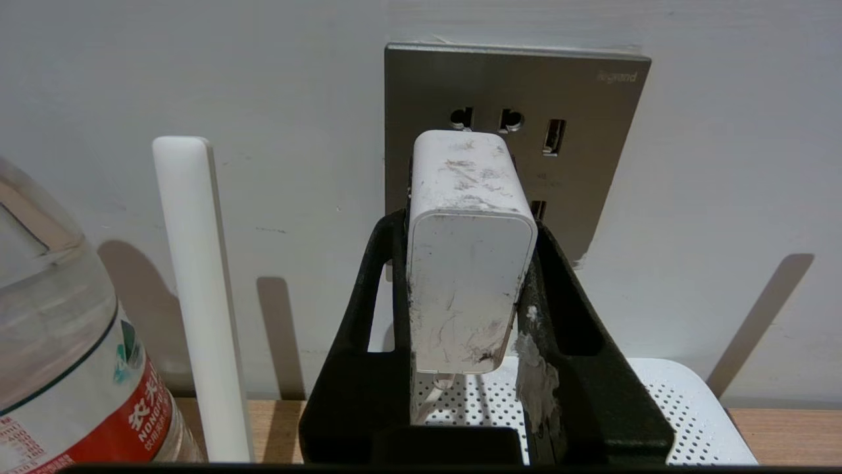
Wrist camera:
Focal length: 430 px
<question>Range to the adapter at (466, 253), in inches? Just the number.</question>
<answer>4.0</answer>
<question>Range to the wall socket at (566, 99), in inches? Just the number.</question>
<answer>6.0</answer>
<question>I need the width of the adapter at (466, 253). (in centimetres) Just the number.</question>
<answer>2.9</answer>
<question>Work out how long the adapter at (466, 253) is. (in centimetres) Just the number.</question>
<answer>7.1</answer>
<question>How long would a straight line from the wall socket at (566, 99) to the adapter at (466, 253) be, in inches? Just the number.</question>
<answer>3.4</answer>
